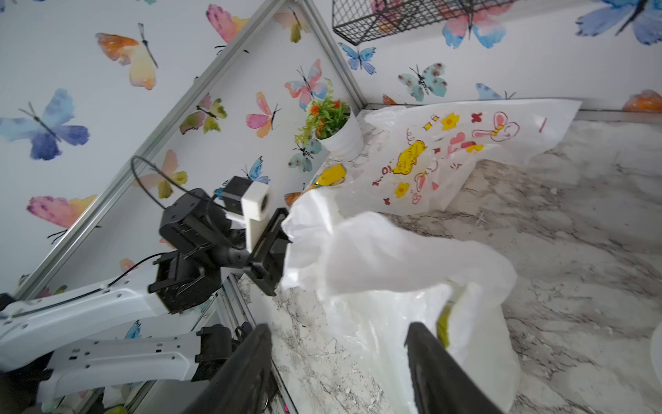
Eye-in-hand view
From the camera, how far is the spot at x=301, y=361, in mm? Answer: around 485 mm
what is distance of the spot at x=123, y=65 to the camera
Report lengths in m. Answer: around 0.51 m
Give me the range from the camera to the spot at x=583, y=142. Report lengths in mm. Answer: around 392 mm
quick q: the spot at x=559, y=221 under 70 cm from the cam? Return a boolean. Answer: true
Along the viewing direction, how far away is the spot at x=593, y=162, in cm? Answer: around 37 cm
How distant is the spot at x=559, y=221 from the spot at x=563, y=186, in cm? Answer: around 6 cm
